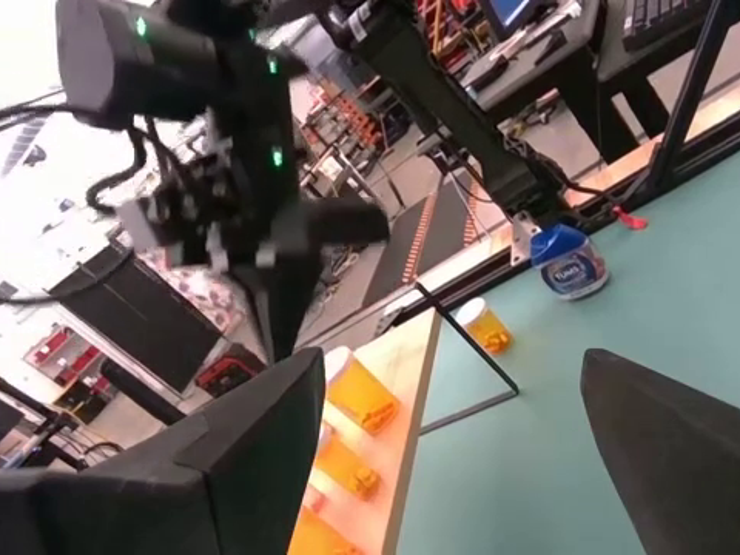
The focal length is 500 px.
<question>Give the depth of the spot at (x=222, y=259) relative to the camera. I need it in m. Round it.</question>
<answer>approximately 0.32m</answer>
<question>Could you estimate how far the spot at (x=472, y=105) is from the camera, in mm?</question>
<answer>approximately 585mm</answer>
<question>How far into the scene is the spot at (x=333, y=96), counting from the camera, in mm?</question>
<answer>approximately 4554mm</answer>
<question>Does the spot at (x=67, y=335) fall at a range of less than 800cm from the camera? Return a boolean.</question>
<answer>true</answer>
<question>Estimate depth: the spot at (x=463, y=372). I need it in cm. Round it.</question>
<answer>approximately 65cm</answer>
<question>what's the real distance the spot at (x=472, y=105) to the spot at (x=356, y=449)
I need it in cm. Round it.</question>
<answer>approximately 41cm</answer>
